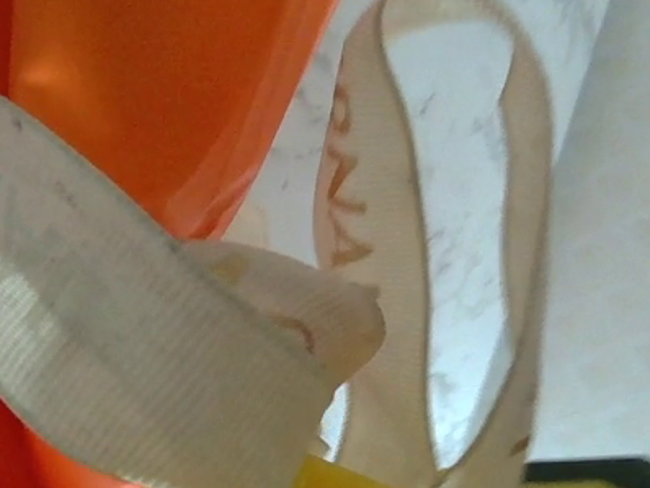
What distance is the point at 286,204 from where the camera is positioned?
0.258 metres

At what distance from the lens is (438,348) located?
45.3 cm

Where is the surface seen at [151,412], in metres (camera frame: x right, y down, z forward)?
(-0.018, 0.017, 0.064)

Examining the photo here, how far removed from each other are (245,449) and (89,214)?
0.030 meters

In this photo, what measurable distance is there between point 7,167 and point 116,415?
28 mm

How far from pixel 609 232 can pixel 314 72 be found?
1.411ft

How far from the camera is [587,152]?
0.605 m

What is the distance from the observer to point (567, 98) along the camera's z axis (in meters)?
0.536

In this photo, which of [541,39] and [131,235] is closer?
[131,235]

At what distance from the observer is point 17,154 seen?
0.066 meters

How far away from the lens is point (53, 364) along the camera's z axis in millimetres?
62

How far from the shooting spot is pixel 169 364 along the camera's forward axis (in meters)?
0.064

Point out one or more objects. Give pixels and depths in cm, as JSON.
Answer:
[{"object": "ribbon", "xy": [75, 310], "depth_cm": 6.3}]

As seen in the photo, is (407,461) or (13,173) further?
(407,461)

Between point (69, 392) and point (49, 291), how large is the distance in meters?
0.011

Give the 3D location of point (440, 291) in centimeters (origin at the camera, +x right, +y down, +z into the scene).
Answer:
(7.5, 3.2, 42.6)

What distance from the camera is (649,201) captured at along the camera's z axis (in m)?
0.578

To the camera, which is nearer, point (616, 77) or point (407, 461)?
point (407, 461)
